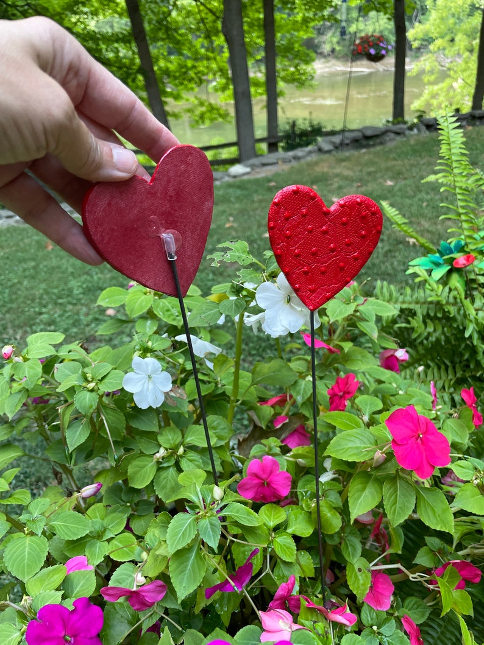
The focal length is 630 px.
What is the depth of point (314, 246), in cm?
36.7
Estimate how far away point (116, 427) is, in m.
0.44
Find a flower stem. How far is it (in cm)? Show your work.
Pixel: (236, 370)
Opposite edges: (231, 422), (242, 312)
Apparent size = √((242 - 231)² + (422 - 312)²) = 111 px
Actual size ≈ 8.8 cm
Depth = focal length × actual size / apparent size = 630 × 8.8 / 111 = 49.9 cm
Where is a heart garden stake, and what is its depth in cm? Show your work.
Pixel: (322, 262)
Opposite edges: (322, 201), (322, 594)
Apparent size = 594 - 201 = 393 px
Actual size ≈ 23.1 cm
Depth = focal length × actual size / apparent size = 630 × 23.1 / 393 = 37.0 cm
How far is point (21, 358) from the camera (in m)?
0.47
